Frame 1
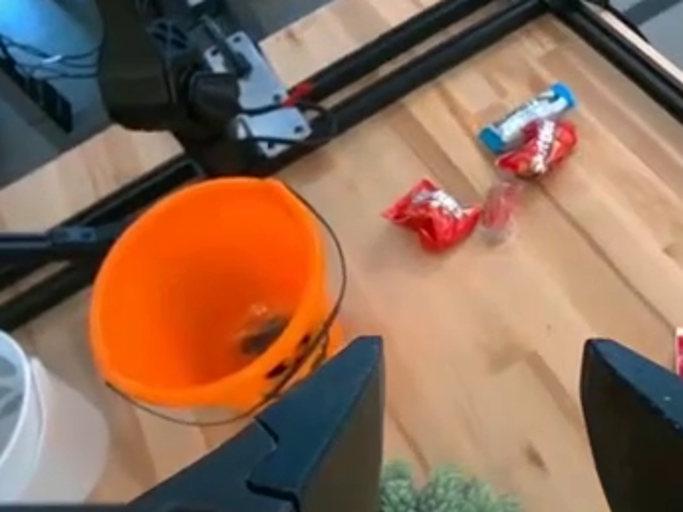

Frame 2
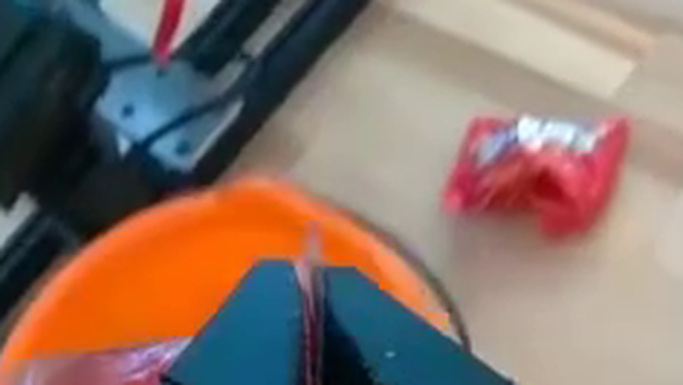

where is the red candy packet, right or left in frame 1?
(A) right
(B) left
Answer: A
